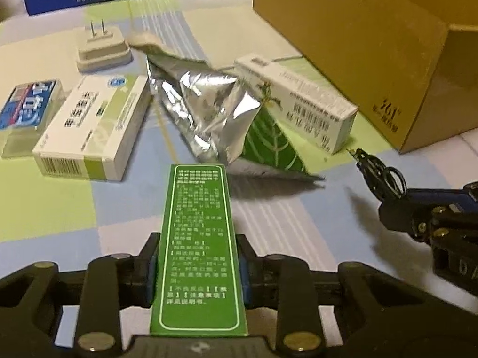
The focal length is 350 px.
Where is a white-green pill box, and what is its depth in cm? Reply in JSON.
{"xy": [94, 128], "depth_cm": 27.3}
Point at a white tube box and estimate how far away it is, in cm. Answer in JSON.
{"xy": [297, 100], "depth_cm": 28.8}
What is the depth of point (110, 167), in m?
0.251
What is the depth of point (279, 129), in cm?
26.0
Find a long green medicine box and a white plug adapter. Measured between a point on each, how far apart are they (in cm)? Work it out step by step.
Long green medicine box: at (198, 231), depth ~ 13.2 cm
White plug adapter: at (101, 51), depth ~ 36.8 cm
Offset in the image plane ~ 18.1 cm
Depth offset = 36.8 - 13.2 = 23.6 cm
Distance = sqrt(offset in the image plane**2 + depth offset**2) = sqrt(18.1**2 + 23.6**2) = 29.7 cm
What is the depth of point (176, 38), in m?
0.435
